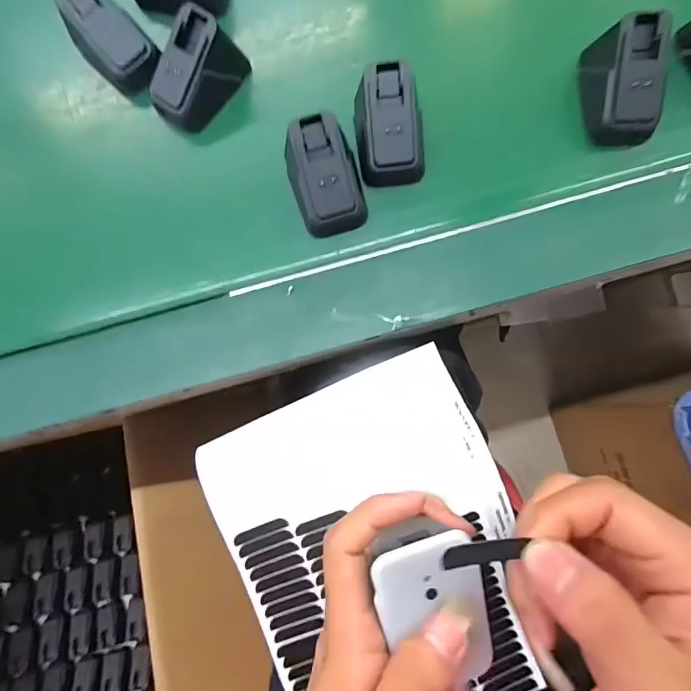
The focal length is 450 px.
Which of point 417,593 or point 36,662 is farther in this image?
point 36,662

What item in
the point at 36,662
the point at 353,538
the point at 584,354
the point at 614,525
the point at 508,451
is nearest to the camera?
the point at 614,525

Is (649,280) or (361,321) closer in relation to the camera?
(361,321)

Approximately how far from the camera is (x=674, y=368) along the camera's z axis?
1.00 meters

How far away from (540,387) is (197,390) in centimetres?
85.9

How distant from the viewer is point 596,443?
81.0 centimetres

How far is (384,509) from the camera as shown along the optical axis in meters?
0.19

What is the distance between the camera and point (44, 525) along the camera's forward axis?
739 millimetres

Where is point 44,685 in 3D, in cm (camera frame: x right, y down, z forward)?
(-46.8, 52.9, 69.5)

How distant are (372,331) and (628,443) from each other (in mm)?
652

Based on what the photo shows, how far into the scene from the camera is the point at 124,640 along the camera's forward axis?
0.71 meters

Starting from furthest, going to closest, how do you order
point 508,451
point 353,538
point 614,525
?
point 508,451 > point 353,538 > point 614,525

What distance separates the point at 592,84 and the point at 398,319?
0.20 m

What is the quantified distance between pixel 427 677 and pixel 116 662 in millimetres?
768

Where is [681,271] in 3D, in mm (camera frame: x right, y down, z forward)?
(717, -159, 953)

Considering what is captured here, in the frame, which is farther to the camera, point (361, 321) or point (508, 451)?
point (508, 451)

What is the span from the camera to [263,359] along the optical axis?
0.940ft

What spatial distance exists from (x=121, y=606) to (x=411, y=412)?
0.70m

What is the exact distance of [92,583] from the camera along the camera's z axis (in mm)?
722

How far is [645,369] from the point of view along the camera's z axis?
1037 mm

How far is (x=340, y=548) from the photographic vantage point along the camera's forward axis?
18.9 cm

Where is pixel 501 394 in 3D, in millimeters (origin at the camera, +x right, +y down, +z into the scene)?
(345, 108, 985)
